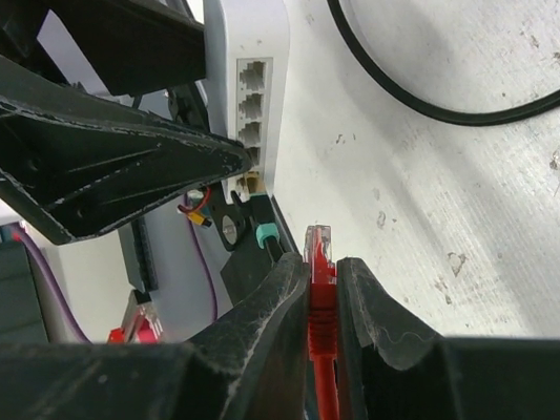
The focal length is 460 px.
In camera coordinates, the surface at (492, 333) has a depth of 9.2 in.
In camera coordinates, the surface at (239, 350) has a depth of 2.9 in.
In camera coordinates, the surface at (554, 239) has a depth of 7.4 in.
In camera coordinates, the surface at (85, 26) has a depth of 9.0 in.
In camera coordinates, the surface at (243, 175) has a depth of 8.2 in.
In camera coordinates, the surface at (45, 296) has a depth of 87.1 in.
